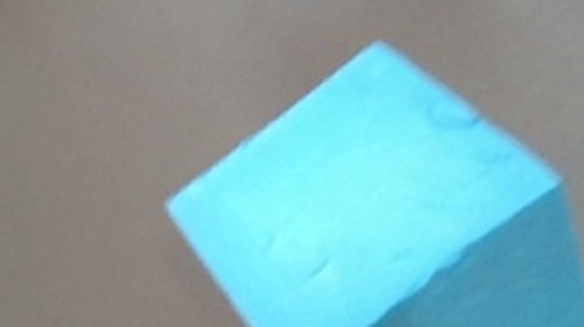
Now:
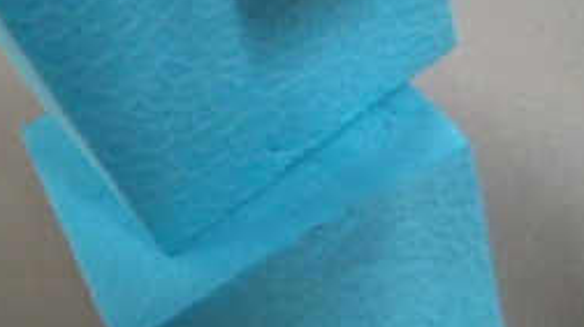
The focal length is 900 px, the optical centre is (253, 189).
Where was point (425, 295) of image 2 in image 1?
[532, 307]
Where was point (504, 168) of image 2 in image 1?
[576, 178]
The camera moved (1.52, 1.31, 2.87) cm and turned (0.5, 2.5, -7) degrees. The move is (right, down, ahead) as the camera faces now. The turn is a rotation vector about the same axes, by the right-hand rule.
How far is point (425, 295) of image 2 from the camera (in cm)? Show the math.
In image 1: (532, 307)
Lens distortion: small
Corrected for the turn = (532, 307) rotated by (-0.5, -2.5, 7) degrees = (473, 344)
Disparity in y = 344 - 295 = 49 px
Pixels from centre = 344 - 189 = 155 px
Depth = (focal length * move down - pixels from centre * move ahead) / disparity = (900 * 1.31 - 155 * 2.87) / 49 = (1179 - 444.85) / 49 = 734.15 / 49 = 15.0 cm
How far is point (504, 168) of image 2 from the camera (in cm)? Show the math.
In image 1: (576, 178)
Lens distortion: small
Corrected for the turn = (576, 178) rotated by (-0.5, -2.5, 7) degrees = (531, 222)
Disparity in y = 222 - 168 = 54 px
Pixels from centre = 222 - 189 = 33 px
Depth = (focal length * move down - pixels from centre * move ahead) / disparity = (900 * 1.31 - 33 * 2.87) / 54 = (1179 - 94.71) / 54 = 1084.29 / 54 = 20.1 cm
